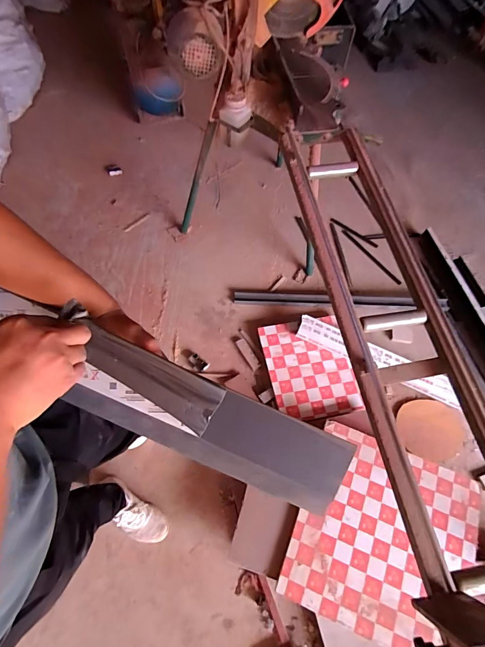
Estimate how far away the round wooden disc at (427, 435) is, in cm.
135.9
